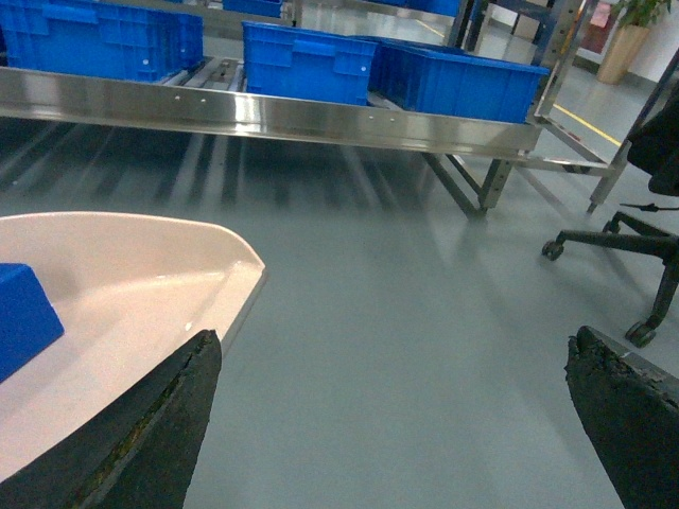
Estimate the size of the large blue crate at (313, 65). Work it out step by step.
Actual size ~ 32.1 cm
Edge pixels: (244, 56), (369, 73)
Size in the image = sqrt((369 - 244)**2 + (73 - 56)**2) = 126 px
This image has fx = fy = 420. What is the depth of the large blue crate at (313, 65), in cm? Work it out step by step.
Depth = focal length * actual size / size in the image = 420 * 32.1 / 126 = 107.0 cm
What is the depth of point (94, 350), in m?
0.223
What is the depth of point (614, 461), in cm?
8.1
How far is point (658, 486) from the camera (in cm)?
7.2
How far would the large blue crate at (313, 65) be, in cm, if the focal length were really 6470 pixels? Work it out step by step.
Depth = focal length * actual size / size in the image = 6470 * 32.1 / 126 = 1648.3 cm
